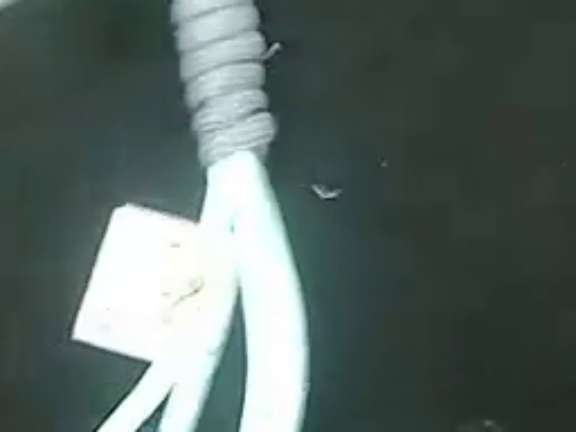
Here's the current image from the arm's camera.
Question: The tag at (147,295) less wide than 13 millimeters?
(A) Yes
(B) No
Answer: B

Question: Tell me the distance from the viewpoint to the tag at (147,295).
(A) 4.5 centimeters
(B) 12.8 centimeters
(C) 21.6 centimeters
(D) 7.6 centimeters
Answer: C

